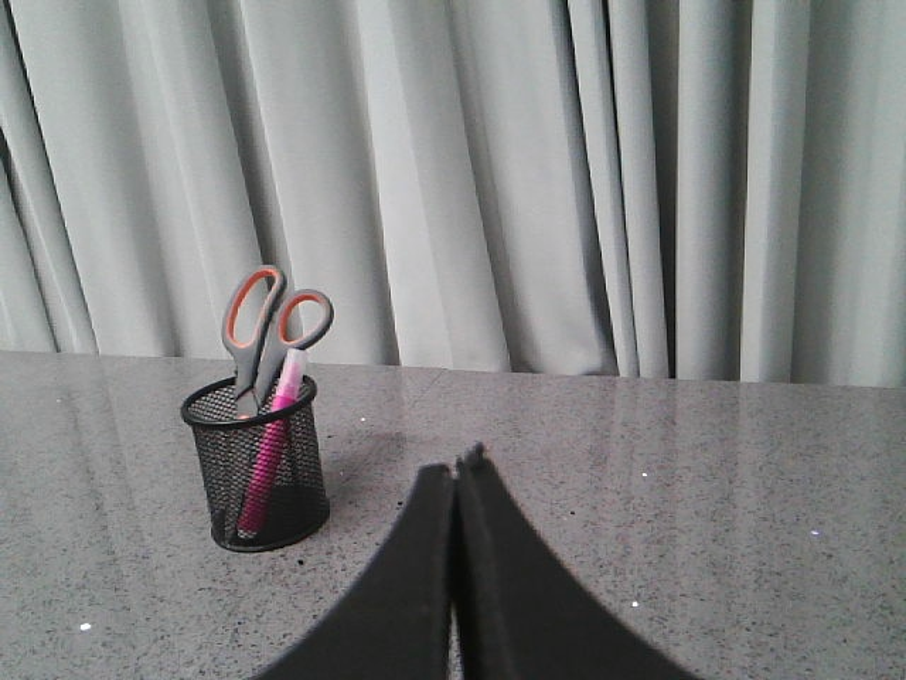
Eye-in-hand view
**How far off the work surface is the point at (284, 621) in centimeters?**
Approx. 0.0 cm.

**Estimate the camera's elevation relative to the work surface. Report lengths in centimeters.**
Approx. 26.9 cm.

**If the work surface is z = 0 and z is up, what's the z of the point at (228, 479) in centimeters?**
Approx. 5.0 cm.

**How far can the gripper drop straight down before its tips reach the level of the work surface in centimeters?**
Approx. 20.4 cm.

